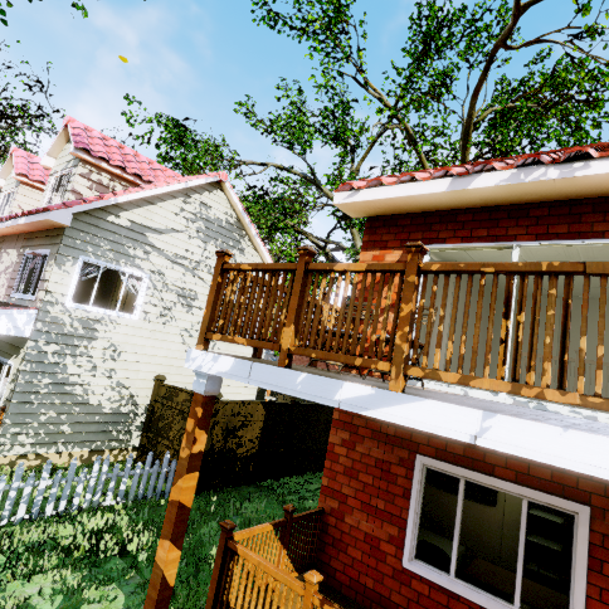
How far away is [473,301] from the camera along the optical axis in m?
9.81

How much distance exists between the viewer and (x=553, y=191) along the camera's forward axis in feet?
15.9

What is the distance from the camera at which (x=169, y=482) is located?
1028cm

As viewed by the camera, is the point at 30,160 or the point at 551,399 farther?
the point at 30,160

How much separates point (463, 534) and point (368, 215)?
20.3 ft

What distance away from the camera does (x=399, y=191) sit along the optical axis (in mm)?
5909

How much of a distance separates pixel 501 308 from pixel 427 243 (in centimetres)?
632

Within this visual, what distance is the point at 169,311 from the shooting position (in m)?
13.2

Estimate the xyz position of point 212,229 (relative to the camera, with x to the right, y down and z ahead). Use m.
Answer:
(-3.19, -2.67, 14.22)

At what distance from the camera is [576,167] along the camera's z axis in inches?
174

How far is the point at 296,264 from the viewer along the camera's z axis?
3.71 m

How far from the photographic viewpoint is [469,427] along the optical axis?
2.41 metres

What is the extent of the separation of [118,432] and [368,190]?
34.1 ft

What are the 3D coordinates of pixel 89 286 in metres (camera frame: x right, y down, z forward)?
(-7.56, -0.71, 14.83)

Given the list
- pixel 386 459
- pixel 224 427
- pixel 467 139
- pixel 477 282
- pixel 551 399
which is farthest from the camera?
pixel 467 139

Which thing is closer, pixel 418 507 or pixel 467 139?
pixel 418 507

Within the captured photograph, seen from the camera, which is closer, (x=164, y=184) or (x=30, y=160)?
(x=164, y=184)

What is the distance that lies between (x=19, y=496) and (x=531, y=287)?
12.4m

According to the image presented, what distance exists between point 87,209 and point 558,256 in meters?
11.2

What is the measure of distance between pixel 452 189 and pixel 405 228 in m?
1.18

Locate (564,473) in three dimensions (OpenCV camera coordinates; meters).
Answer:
(2.94, 1.89, 4.46)

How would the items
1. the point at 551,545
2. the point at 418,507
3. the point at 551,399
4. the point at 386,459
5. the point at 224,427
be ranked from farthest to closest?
the point at 224,427 → the point at 551,545 → the point at 386,459 → the point at 418,507 → the point at 551,399

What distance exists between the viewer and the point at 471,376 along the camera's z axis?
99.3 inches
